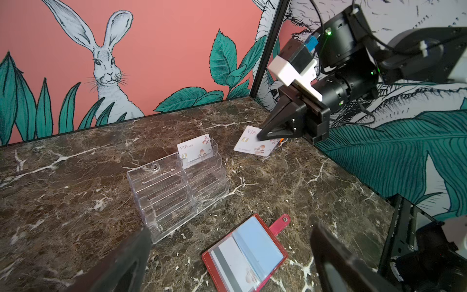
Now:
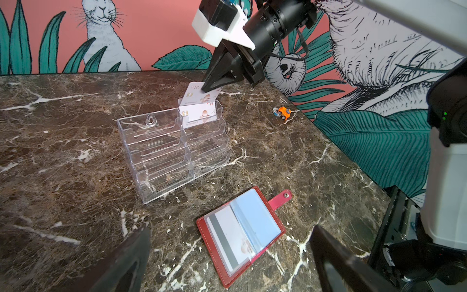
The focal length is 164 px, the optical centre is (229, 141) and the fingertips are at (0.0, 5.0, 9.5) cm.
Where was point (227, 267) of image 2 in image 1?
out of view
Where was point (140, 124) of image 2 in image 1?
[145, 168]
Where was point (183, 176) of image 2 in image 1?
[187, 213]
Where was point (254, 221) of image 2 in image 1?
[256, 249]
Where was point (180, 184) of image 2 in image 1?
[185, 220]
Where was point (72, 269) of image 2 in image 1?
out of view
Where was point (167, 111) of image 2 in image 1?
[169, 157]
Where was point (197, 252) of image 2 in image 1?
[205, 286]
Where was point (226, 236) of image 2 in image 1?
[230, 267]
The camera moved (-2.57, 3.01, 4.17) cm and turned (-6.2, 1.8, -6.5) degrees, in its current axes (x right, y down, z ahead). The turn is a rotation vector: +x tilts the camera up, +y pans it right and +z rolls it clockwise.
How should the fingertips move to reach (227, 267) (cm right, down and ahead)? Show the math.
Match in image 1: out of view, so can't triangulate
Depth by eye ~ 26.4 cm
Right of the camera ~ -0.3 cm
Down from the camera ~ 18.9 cm
From the fingertips = (right, down, depth) - fingertips = (-0.3, 18.9, 26.4) - (0.0, 5.0, 9.5) = (-0.3, 13.9, 16.9) cm
Between the fingers? no
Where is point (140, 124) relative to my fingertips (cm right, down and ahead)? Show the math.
Match in image 1: (145, 168)
Lens distortion: small, but non-square pixels can throw off triangulation
Depth by eye ~ 27.7 cm
Right of the camera = (x - centre x) * depth / focal length = (140 - 229) * 27.7 / 164 = -15.0 cm
Down from the camera = (y - centre y) * depth / focal length = (124 - 141) * 27.7 / 164 = -2.9 cm
From the fingertips = (right, down, depth) - fingertips = (-15.0, -2.9, 27.7) - (0.0, 5.0, 9.5) = (-15.0, -7.9, 18.2) cm
Between the fingers? no
